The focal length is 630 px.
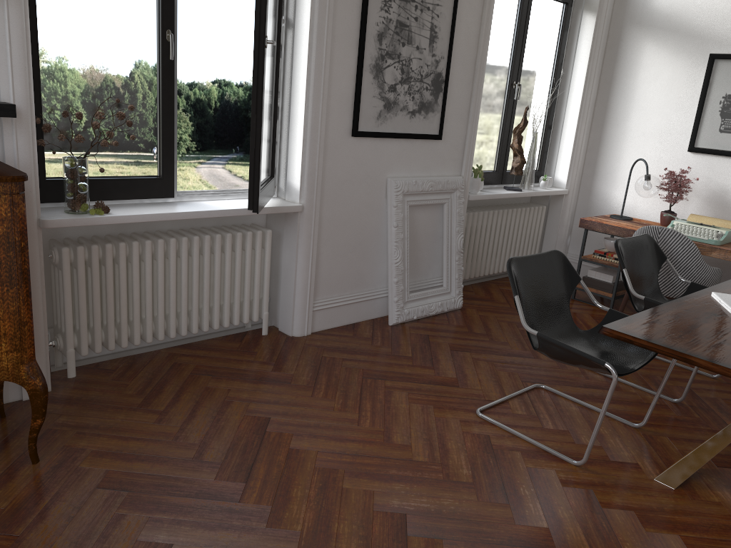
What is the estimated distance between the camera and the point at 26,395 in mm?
3141

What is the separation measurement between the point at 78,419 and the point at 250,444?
838mm

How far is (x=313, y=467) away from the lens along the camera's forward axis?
281 cm

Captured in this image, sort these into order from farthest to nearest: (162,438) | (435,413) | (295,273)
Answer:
(295,273), (435,413), (162,438)

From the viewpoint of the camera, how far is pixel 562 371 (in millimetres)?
4122

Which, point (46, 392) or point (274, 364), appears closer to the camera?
point (46, 392)

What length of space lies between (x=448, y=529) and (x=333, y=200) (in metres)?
2.36

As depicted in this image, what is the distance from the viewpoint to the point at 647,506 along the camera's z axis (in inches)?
108

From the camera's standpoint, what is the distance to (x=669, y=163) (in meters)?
5.70

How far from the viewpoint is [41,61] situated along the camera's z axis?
3066mm

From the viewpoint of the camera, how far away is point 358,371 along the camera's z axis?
3.83 metres

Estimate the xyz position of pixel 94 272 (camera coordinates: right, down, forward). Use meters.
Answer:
(-1.44, -0.08, 3.35)

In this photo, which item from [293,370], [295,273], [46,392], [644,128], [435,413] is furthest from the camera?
[644,128]

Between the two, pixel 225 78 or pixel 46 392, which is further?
pixel 225 78

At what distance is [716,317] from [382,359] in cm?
190

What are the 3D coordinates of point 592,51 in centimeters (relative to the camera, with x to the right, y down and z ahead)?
(209, -218, 585)

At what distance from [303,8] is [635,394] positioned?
3060mm

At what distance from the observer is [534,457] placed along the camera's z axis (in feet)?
10.0

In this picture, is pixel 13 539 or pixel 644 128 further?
pixel 644 128

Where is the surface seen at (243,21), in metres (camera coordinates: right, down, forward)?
(-1.35, -2.95, 7.02)

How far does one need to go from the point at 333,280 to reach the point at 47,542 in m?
2.53

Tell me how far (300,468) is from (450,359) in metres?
1.62

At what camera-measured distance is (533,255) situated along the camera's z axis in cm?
338
